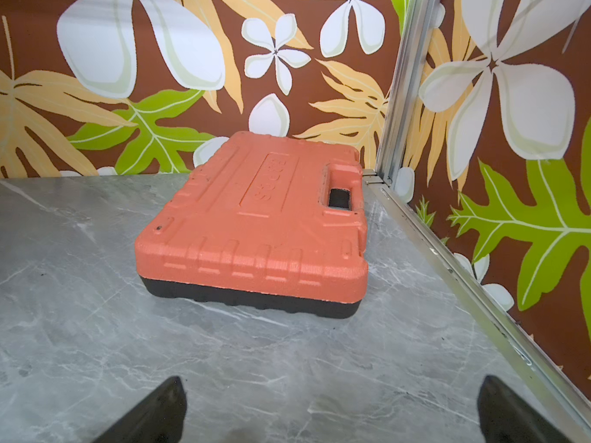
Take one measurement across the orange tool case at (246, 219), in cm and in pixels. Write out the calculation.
Physical span: about 18.4 cm
Edge pixels: (163, 209), (366, 234)
Span in the image = sqrt((366 - 163)^2 + (234 - 209)^2) = 205 px
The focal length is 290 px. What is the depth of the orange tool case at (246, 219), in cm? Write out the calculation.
Depth = focal length * physical span / span in the image = 290 * 18.4 / 205 = 26.0 cm
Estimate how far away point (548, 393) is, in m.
0.235
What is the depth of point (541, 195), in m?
0.299
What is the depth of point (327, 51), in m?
0.437
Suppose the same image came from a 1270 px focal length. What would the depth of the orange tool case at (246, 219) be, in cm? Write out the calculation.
Depth = focal length * physical span / span in the image = 1270 * 18.4 / 205 = 114.0 cm
